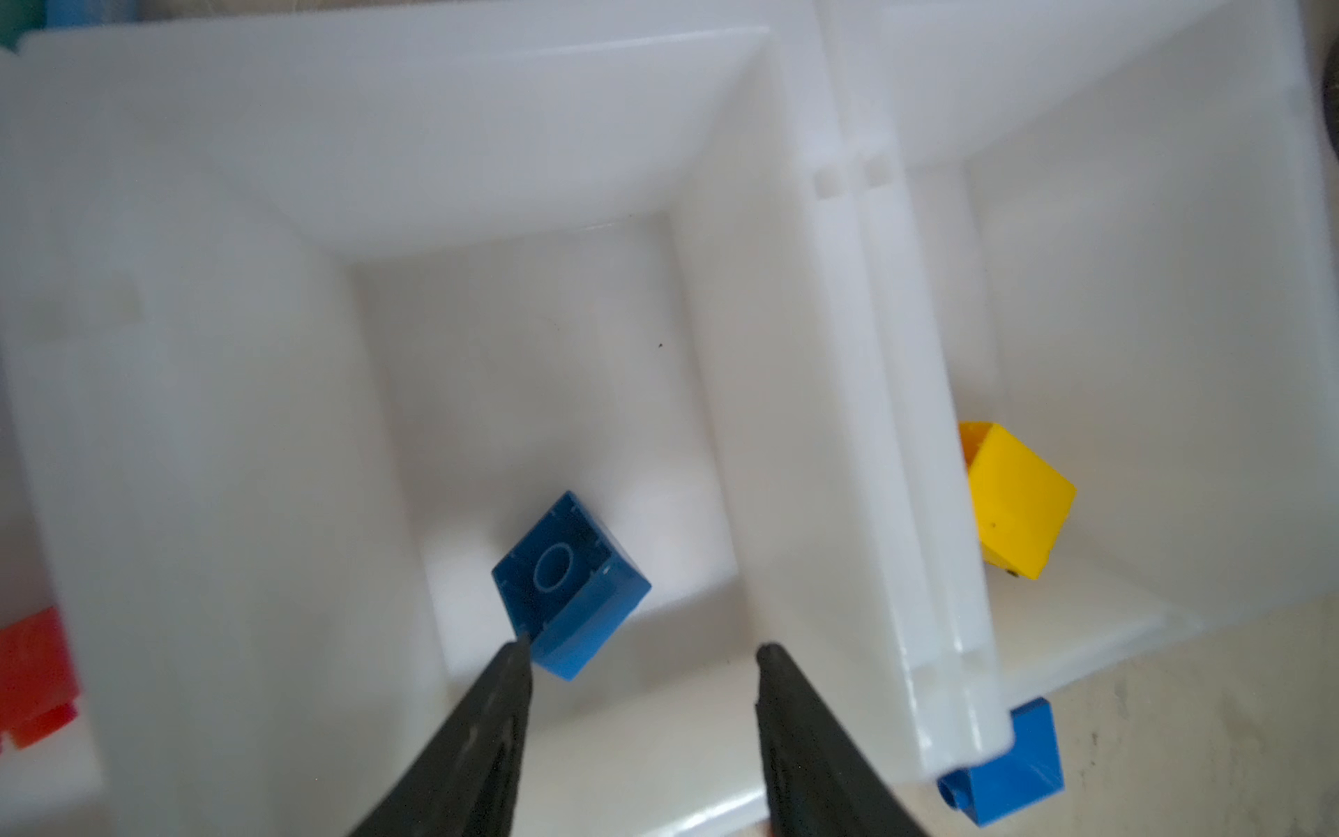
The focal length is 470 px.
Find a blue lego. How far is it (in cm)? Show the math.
Pixel: (573, 587)
Opposite edges: (517, 544), (613, 634)
Size in pixels = sqrt((613 - 517)**2 + (634 - 544)**2) = 132 px
Physical size ~ 3.6 cm
Depth = focal length * physical size / size in pixels = 470 * 3.6 / 132 = 12.8 cm
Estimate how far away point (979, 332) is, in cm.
17.9
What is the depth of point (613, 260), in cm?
15.3
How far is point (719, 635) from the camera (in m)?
0.16
